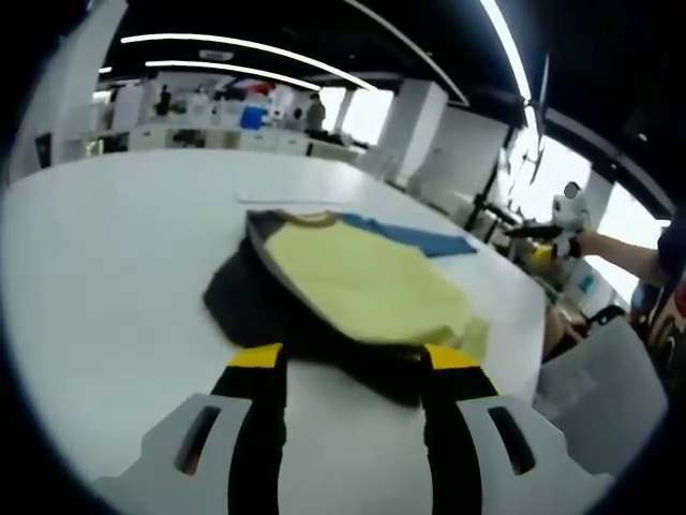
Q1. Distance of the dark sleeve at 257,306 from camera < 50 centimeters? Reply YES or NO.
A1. YES

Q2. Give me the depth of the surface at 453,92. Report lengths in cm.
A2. 355.8

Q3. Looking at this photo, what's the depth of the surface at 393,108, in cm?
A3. 401.9

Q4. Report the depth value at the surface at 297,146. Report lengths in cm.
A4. 227.7

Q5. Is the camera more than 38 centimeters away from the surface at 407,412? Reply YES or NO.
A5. NO

